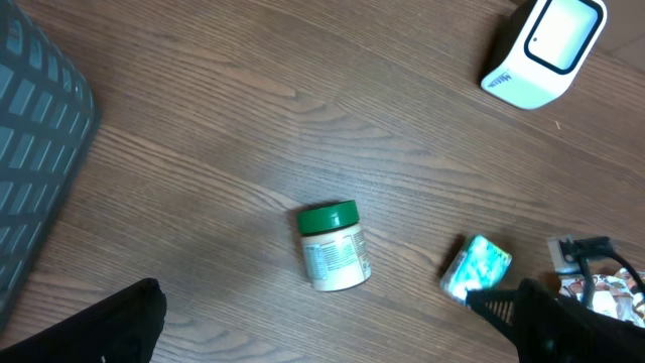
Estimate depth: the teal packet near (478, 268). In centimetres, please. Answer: Looks like 39 cm.
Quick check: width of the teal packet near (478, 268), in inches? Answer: The teal packet near (478, 268): about 2 in.
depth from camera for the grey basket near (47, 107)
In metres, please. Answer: 0.25 m or so.
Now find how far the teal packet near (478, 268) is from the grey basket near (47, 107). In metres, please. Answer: They're about 0.45 m apart.
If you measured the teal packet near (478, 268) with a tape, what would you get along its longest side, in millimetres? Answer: 81 mm, roughly.
